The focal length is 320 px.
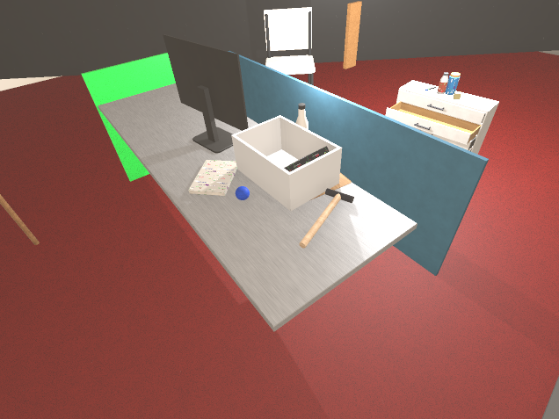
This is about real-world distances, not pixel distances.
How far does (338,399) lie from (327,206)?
77.4 centimetres

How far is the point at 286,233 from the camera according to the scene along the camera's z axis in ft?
3.780

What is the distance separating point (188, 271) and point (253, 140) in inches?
33.51

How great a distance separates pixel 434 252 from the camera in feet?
5.358

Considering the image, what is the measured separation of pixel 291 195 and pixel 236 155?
0.361m

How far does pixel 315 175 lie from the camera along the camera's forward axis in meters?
1.217

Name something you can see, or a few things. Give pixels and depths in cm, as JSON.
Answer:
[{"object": "monitor", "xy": [209, 88], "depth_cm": 146.1}, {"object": "book", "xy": [214, 177], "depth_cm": 139.5}, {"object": "hammer", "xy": [325, 213], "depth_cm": 117.7}]

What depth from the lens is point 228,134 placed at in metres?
1.685

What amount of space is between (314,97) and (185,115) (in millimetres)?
756

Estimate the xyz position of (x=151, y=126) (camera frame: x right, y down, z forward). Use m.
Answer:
(-0.719, -0.465, 1.821)

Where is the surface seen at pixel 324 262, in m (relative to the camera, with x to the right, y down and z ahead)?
(0.146, 0.170, 1.047)

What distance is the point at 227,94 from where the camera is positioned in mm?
1391

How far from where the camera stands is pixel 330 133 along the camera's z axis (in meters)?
1.878

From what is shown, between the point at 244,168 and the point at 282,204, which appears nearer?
the point at 282,204

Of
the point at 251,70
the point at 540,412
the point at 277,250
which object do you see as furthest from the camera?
the point at 251,70

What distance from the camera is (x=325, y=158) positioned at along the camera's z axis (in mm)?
1202

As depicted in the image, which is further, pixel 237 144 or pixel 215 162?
pixel 215 162

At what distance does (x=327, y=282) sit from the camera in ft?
3.244
